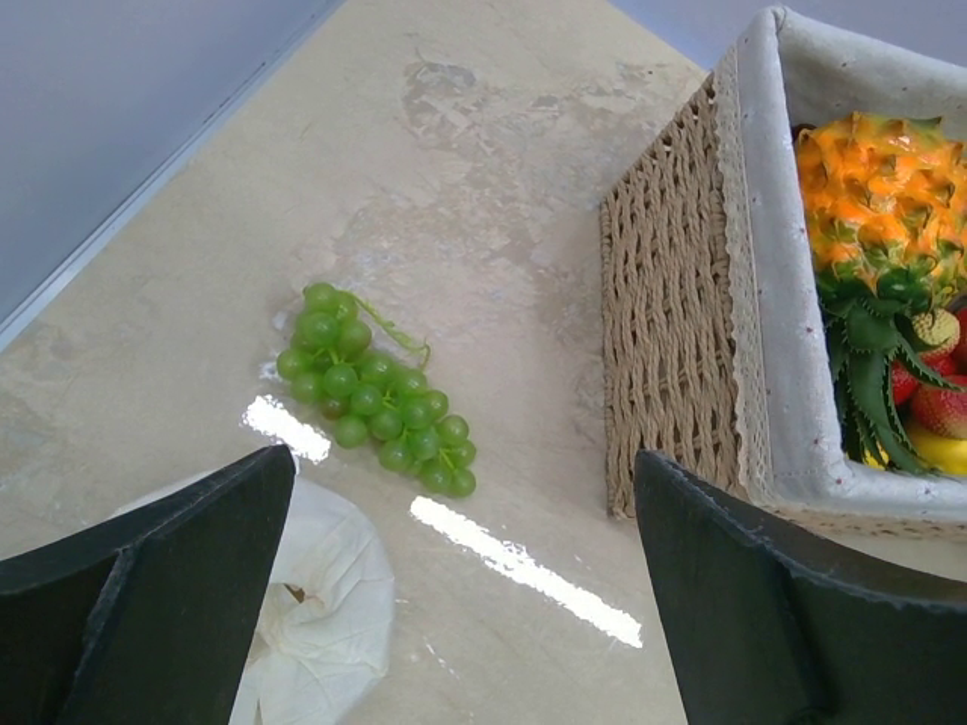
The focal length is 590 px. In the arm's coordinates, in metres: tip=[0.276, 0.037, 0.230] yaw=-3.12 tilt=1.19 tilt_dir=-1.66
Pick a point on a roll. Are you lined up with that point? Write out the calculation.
Roll: pixel (321, 604)
Going straight down, the gripper lands at: (376, 524)
Error right in the image ≈ -0.030 m
Error up in the image ≈ -0.037 m
Image right, in the arm's axes = (cos(yaw), sin(yaw)) = (cos(-3.12), sin(-3.12)) = (-1.000, -0.022)
Image up, in the arm's axes = (-sin(yaw), cos(yaw)) = (0.022, -1.000)
Move = error right * image right + error up * image up = -0.030 * (-1.000, -0.022) + (-0.037) * (0.022, -1.000) = (0.029, 0.038) m
New position = tip + move = (0.276, 0.037) + (0.029, 0.038) = (0.305, 0.075) m
Length of the move = sqrt(0.029^2 + 0.038^2) = 0.048 m
Lined up (within 0.02 m)? 0.048 >= 0.02, so no
